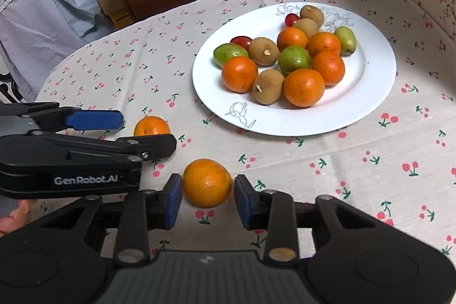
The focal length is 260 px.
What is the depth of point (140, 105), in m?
0.276
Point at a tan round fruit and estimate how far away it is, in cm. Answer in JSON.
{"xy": [268, 84], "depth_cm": 20.0}
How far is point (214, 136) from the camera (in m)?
0.216
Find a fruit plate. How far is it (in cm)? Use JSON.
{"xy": [365, 86], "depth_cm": 18.3}
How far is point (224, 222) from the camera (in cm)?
16.3
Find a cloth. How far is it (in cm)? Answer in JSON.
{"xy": [408, 164], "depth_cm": 13.7}
